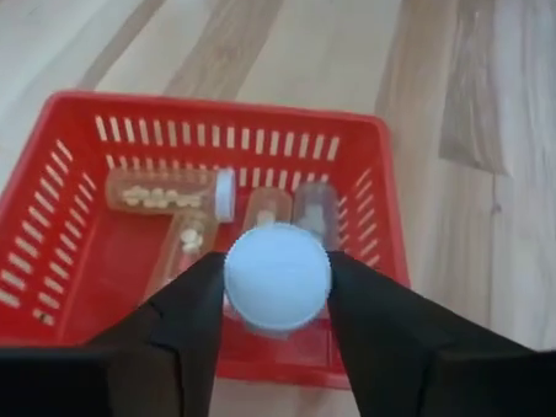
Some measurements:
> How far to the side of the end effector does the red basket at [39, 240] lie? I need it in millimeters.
I'd say 96 mm left.
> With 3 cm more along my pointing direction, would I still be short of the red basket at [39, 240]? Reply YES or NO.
YES
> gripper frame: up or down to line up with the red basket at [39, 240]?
Shift down.
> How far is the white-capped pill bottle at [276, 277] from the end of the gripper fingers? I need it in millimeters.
Distance is 14 mm.
